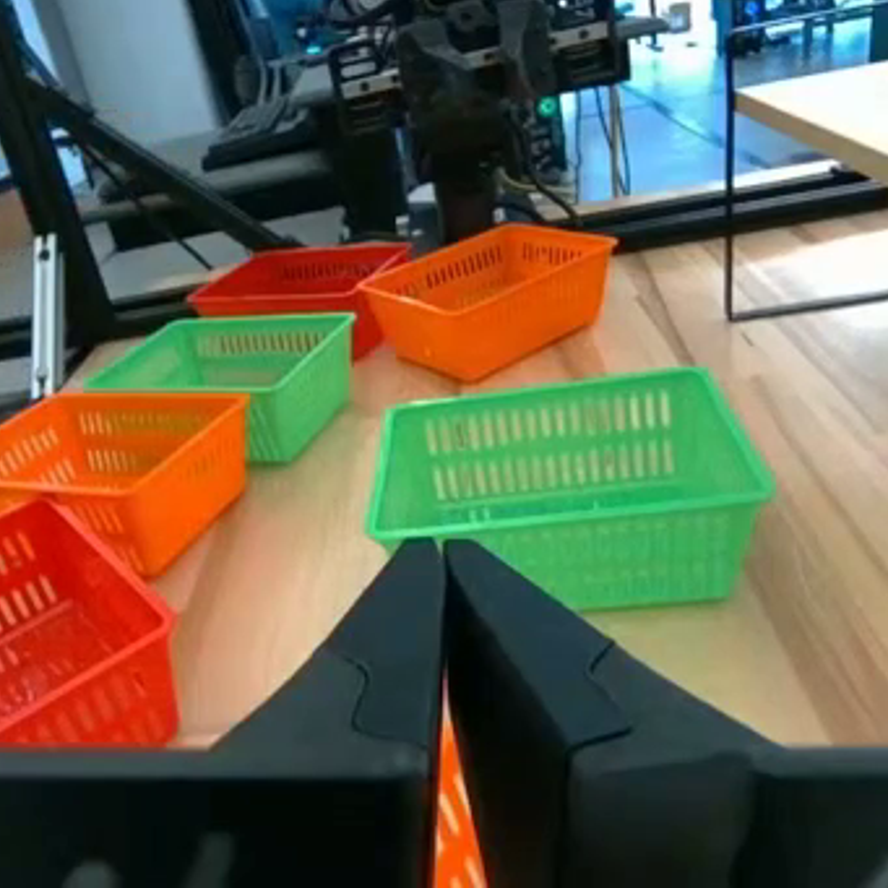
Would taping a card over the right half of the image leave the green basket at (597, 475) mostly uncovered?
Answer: no
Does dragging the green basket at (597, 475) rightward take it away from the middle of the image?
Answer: yes
